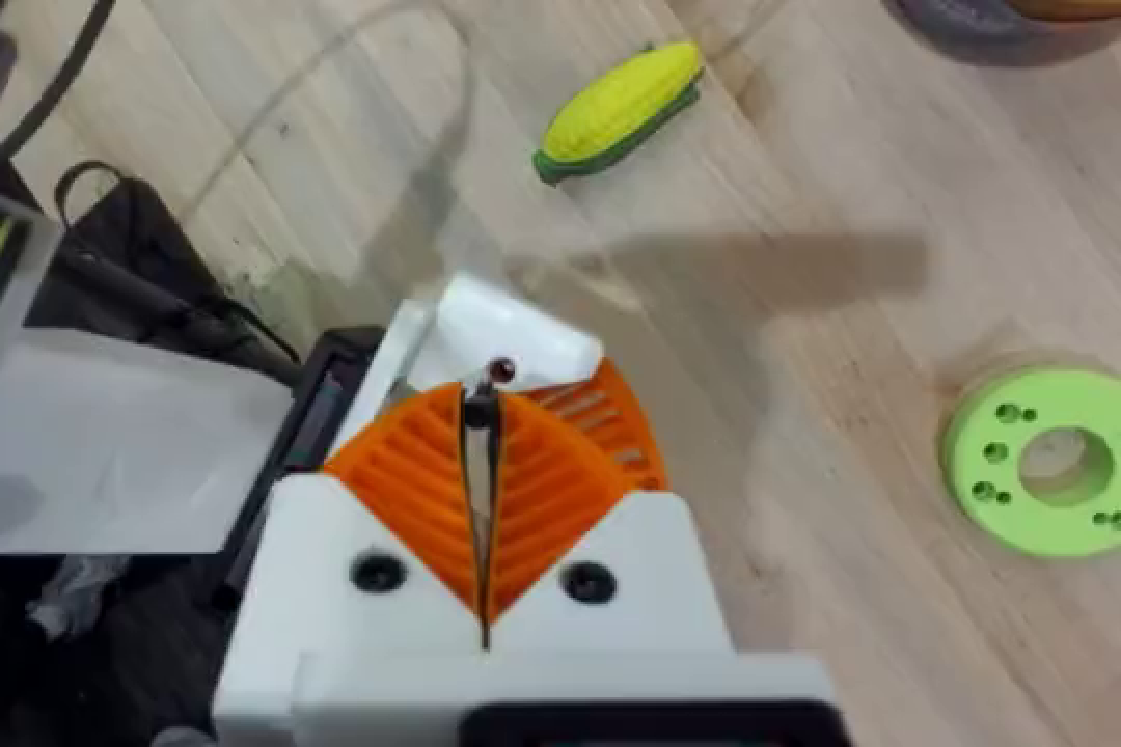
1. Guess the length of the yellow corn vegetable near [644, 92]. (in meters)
Approximately 0.090 meters.
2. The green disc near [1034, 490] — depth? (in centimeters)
Approximately 35.7 centimeters.
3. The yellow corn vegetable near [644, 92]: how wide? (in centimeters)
Approximately 3.5 centimeters.
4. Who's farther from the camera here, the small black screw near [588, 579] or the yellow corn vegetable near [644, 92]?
The yellow corn vegetable.
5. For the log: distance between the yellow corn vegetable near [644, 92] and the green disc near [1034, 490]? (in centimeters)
Approximately 26.2 centimeters.
